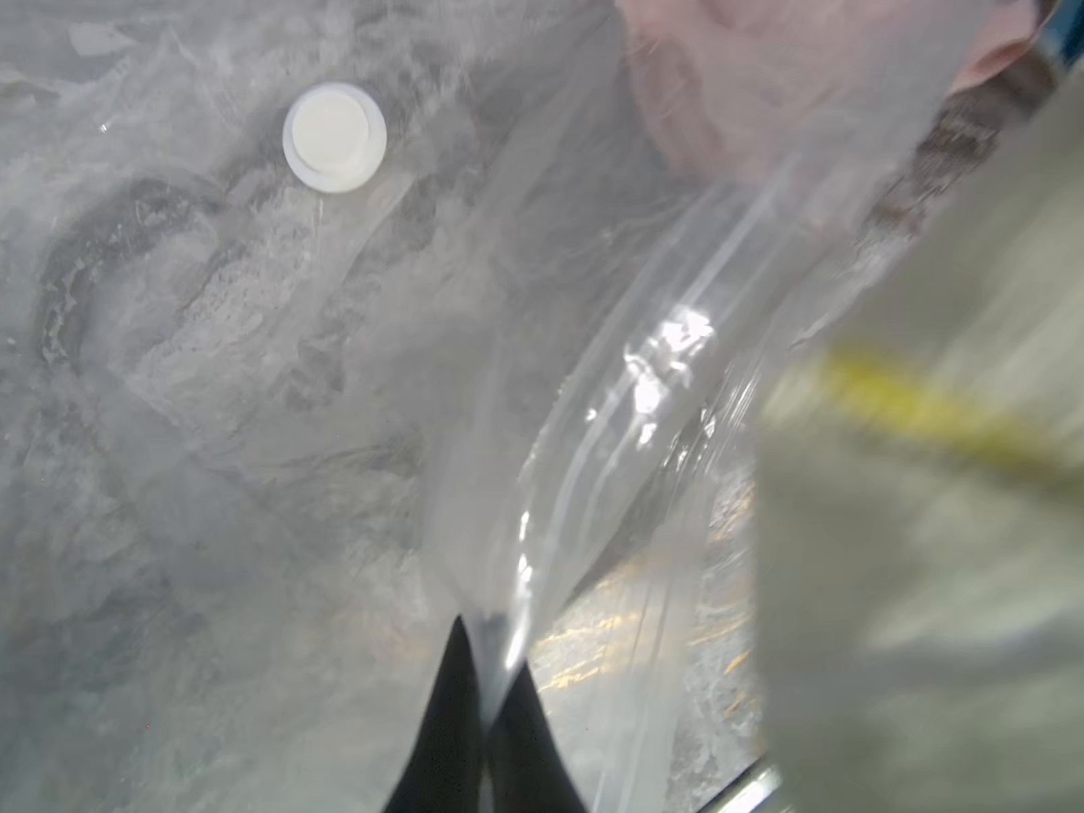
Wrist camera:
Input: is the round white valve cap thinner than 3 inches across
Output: Yep
